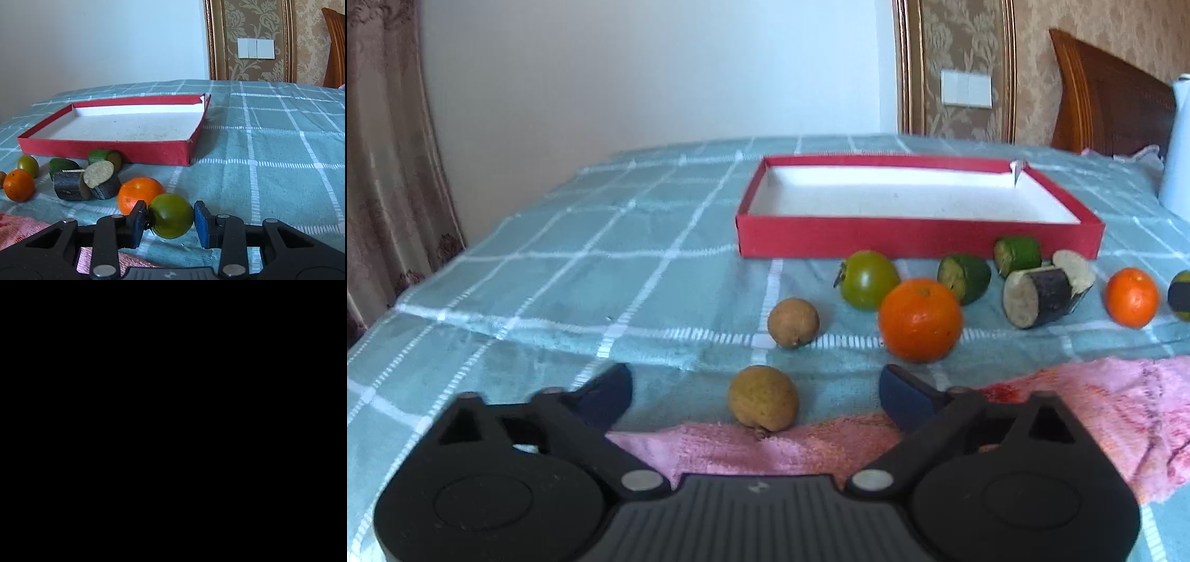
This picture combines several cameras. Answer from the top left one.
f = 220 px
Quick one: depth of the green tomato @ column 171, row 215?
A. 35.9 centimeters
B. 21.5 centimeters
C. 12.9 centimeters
C.
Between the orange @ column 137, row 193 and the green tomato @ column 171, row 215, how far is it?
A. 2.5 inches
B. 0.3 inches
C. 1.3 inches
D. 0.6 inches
A.
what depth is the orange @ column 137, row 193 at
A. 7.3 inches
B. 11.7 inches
A.
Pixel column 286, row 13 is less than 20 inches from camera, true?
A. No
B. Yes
A.
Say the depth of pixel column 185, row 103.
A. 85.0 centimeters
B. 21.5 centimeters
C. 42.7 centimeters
C.
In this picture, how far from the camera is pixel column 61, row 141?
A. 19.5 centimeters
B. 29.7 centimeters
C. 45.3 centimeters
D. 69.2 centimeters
B.
